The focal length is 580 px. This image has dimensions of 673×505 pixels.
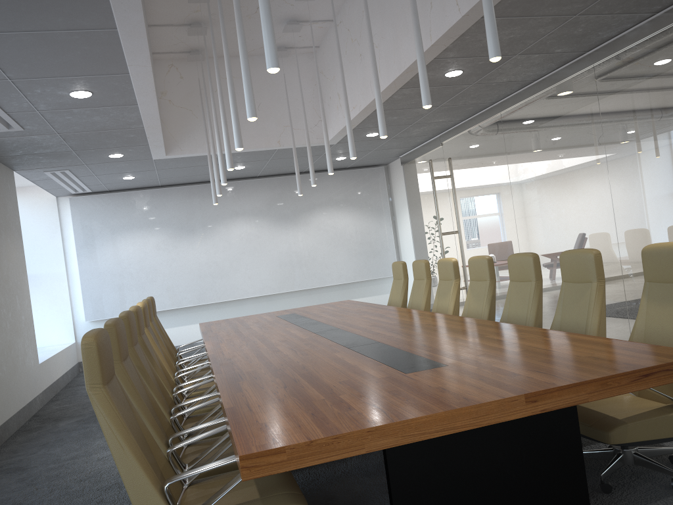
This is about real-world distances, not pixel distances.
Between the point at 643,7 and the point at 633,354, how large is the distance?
12.7ft

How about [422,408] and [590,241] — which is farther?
[590,241]

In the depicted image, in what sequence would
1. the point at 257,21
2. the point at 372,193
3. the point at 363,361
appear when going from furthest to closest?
the point at 372,193
the point at 257,21
the point at 363,361

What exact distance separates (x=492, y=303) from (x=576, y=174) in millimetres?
2329

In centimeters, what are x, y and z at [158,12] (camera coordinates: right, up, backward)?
(-227, 307, -744)

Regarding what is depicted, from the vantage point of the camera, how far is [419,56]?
4388mm

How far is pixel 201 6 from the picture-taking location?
7.44m

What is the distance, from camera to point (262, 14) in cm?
308

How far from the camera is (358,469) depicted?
4360 mm

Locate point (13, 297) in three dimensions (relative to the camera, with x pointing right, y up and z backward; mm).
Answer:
(-4334, -604, -7820)

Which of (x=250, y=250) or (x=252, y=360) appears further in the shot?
(x=250, y=250)

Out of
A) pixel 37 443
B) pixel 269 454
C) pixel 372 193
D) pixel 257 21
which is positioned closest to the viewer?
pixel 269 454

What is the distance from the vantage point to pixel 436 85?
280 inches

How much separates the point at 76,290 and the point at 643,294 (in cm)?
1054

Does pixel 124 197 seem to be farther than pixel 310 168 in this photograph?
Yes

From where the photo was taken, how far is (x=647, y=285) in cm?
398

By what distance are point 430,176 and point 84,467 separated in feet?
25.7

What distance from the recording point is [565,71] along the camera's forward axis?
7.00 m

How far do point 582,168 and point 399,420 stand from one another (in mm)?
5545

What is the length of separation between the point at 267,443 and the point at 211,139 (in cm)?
618

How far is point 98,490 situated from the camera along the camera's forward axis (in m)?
4.67

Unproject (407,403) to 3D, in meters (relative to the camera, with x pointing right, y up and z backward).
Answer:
(0.33, -0.69, -2.68)

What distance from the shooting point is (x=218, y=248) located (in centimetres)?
1213
